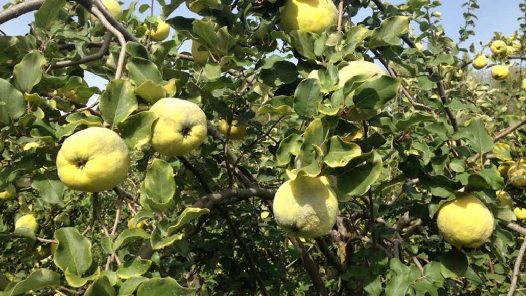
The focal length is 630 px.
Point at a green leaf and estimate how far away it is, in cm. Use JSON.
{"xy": [169, 229], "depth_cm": 74.2}
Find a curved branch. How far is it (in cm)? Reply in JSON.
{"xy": [116, 34], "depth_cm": 84.3}
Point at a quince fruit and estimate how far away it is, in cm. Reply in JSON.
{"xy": [93, 160], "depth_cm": 72.2}
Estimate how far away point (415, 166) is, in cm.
91.4
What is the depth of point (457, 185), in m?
0.895
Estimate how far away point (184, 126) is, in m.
0.776
